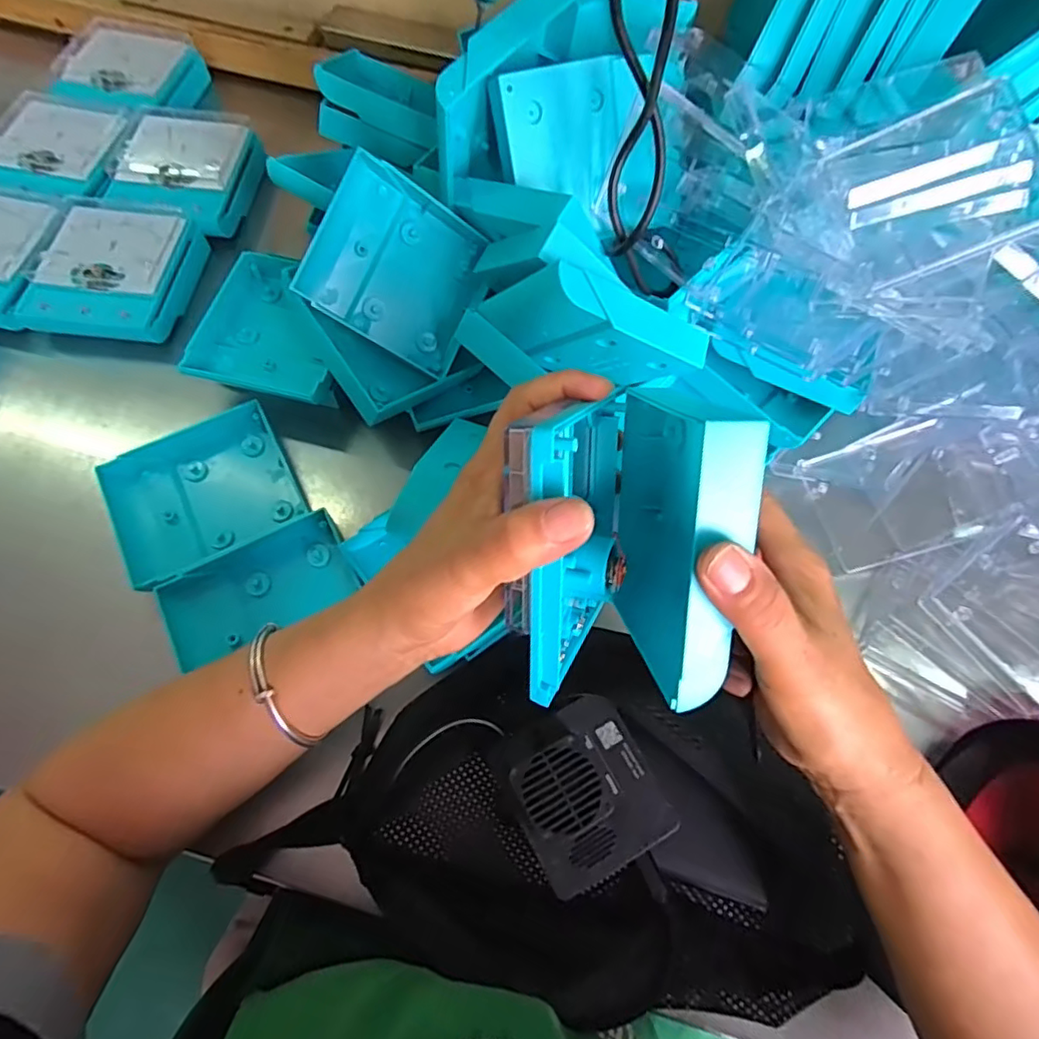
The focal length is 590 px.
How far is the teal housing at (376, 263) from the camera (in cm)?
40.5
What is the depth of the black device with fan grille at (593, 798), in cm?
29.5
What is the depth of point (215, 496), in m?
0.394
